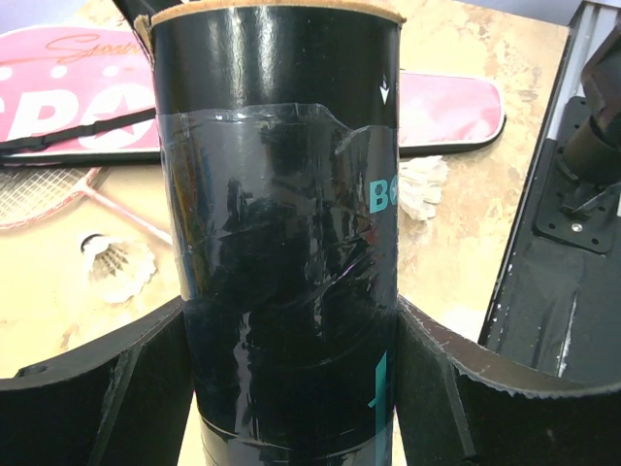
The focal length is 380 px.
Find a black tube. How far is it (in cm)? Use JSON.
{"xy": [277, 96], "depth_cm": 7.5}
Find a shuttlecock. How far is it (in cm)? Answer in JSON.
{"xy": [423, 175], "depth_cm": 35.4}
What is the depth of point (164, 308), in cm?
11.9
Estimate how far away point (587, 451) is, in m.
0.04
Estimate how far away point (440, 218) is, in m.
0.40
